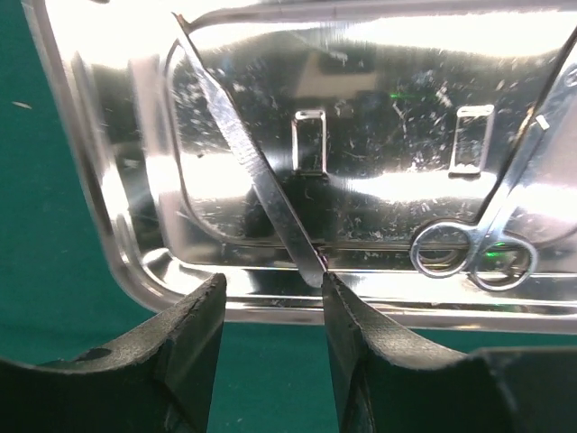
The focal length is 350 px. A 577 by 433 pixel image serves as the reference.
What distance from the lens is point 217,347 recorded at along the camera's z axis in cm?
12.9

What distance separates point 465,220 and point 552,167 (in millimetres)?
36

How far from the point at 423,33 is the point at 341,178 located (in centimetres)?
5.7

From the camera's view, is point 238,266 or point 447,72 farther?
point 238,266

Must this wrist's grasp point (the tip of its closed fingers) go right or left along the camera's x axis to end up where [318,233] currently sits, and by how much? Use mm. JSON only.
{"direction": "right", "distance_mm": 19}

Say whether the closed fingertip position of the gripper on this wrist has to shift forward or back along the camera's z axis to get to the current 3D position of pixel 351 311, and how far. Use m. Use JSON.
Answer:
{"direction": "back", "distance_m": 0.049}

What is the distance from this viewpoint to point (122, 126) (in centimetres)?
14.2

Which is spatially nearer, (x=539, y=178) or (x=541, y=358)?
(x=541, y=358)

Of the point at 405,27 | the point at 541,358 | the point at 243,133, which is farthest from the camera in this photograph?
the point at 243,133

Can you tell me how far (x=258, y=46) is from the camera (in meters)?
0.123

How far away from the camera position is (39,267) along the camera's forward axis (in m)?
0.180

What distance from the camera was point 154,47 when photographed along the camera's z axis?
0.127 m

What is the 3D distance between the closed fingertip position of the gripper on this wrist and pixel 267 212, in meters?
0.028

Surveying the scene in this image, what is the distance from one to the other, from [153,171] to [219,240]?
0.134ft

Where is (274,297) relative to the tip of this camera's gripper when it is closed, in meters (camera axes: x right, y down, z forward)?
(-0.002, 0.013, 0.023)

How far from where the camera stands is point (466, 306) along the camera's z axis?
0.161m

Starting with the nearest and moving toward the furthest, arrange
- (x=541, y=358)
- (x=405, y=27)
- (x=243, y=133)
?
1. (x=541, y=358)
2. (x=405, y=27)
3. (x=243, y=133)

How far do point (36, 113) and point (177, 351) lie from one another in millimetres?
125

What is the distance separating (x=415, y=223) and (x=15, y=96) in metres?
0.171

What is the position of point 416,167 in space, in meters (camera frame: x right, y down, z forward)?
(0.047, -0.020, 0.136)

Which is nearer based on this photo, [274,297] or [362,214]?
[362,214]

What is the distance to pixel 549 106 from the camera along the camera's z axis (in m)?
0.121

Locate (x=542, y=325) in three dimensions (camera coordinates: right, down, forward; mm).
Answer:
(113, 48, 159)

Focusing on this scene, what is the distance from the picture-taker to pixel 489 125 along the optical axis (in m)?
0.126

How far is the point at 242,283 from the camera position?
0.556 ft

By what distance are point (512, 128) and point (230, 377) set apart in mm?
185

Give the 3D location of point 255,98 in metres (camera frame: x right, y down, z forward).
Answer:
(-0.015, -0.045, 0.131)
